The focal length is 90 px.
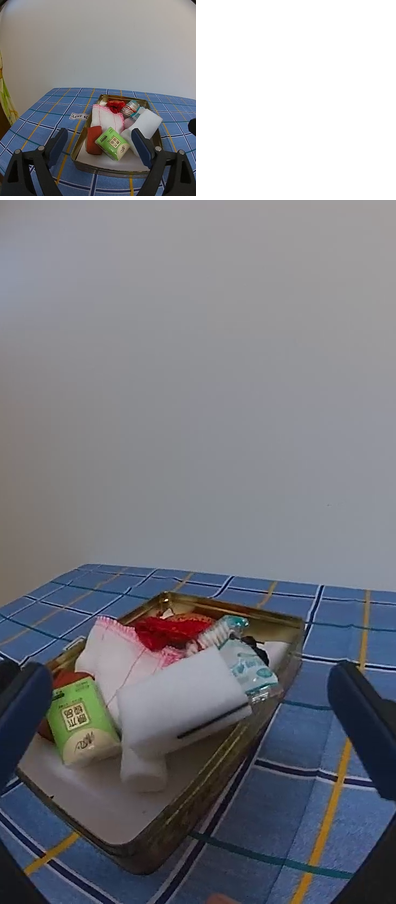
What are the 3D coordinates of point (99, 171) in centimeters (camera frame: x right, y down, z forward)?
(0.2, 12.8, 12.7)

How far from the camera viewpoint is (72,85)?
620mm

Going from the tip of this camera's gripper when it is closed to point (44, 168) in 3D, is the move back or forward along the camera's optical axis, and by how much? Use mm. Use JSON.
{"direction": "back", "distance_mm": 85}

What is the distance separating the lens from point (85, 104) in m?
0.41

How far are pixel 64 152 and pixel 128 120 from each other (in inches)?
7.38

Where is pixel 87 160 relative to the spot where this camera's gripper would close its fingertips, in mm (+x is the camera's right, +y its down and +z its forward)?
(-24, 91, 36)

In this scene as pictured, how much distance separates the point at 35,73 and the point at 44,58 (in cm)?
15.9

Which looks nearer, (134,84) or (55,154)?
(55,154)

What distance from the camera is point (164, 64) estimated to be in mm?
452

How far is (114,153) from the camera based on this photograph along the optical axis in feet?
0.51

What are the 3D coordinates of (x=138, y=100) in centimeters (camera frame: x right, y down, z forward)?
(15.9, 1.0, 34.2)

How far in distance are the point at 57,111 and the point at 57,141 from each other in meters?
0.30

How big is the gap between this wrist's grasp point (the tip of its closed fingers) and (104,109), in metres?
0.14

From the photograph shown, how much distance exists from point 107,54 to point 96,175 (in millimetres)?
543

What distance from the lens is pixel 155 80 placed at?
0.52 metres

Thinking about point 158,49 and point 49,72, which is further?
point 49,72

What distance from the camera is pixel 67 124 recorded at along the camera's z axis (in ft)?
0.93

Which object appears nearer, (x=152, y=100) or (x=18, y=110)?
(x=152, y=100)

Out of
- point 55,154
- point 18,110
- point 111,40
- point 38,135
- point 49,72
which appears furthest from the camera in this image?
point 18,110

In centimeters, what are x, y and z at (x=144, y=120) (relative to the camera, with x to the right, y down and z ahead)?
(10.7, 5.0, 19.2)

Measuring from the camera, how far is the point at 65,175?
0.13 m

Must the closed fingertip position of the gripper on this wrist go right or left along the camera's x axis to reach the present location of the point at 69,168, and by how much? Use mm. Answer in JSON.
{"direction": "left", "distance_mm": 62}

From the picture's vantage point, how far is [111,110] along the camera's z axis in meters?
0.27

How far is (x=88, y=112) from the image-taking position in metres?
0.34

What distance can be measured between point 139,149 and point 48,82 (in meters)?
0.72

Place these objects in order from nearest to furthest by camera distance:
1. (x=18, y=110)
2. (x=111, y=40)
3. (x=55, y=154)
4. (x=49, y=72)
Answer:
(x=55, y=154) < (x=111, y=40) < (x=49, y=72) < (x=18, y=110)
